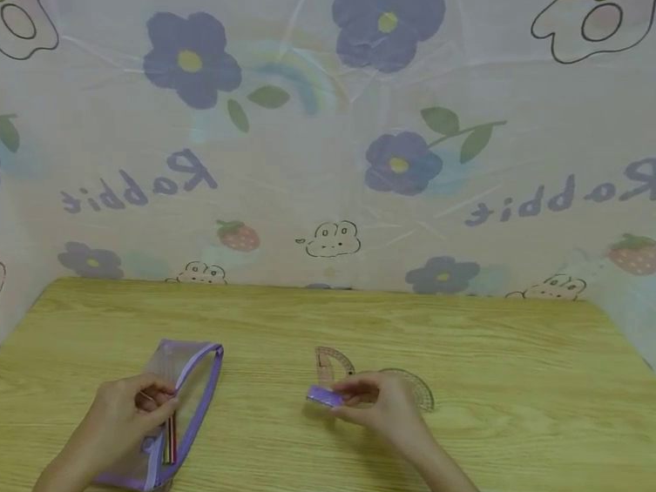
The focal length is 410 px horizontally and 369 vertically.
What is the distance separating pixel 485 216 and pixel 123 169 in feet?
1.722

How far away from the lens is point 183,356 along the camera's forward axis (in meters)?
0.610

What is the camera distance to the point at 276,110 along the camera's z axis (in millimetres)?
489

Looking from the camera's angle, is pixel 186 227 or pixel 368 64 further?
pixel 186 227

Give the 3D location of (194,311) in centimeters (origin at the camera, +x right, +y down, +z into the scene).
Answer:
(-23.2, 12.7, 69.0)

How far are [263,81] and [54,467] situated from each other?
492mm

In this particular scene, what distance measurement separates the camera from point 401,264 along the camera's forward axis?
70.4cm

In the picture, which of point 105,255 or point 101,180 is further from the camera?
point 105,255

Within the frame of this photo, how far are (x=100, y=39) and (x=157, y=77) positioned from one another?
0.234 feet

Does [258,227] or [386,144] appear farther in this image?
[258,227]

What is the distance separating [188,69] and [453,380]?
23.08 inches

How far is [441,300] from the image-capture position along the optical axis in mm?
754

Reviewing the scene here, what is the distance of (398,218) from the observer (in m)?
0.633

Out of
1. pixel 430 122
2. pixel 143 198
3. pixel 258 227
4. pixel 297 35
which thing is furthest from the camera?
pixel 258 227

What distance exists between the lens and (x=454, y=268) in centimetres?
71.7

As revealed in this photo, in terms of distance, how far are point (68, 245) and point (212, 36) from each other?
1.567ft

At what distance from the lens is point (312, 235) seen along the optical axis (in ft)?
2.123

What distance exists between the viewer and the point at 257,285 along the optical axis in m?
0.758

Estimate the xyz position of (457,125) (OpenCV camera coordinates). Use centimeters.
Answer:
(15.6, -16.5, 51.5)

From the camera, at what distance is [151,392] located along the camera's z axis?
481 mm

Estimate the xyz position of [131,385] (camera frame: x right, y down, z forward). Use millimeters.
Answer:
(-216, 171, 435)

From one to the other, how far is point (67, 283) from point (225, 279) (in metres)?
0.294

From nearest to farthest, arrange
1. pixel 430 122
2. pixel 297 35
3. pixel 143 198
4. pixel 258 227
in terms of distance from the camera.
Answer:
pixel 297 35 < pixel 430 122 < pixel 143 198 < pixel 258 227
